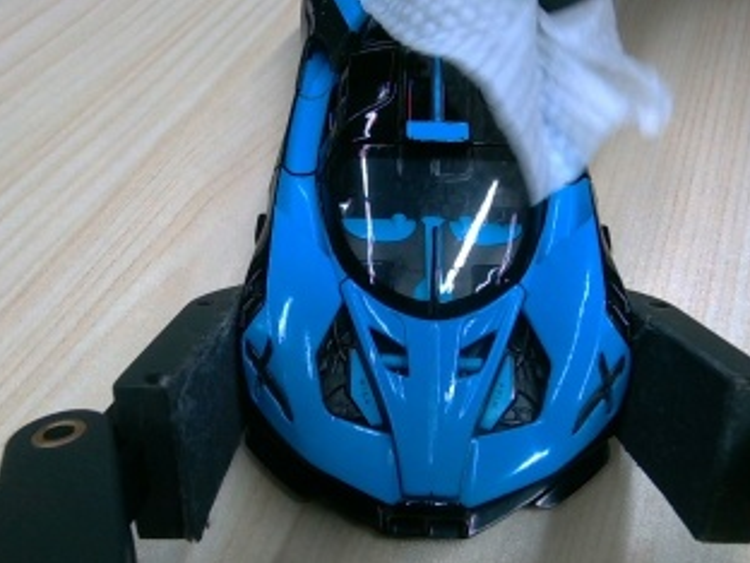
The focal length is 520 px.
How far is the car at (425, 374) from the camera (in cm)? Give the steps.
True size ≈ 7.3 cm
Opposite edges: (391, 531), (486, 104)
Size in the image = √((486 − 391)² + (531 − 104)²) = 437 px
Depth = focal length × true size ÷ size in the image = 520 × 7.3 ÷ 437 = 8.7 cm
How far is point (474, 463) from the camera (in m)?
0.076
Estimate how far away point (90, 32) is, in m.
0.172
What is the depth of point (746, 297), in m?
0.117
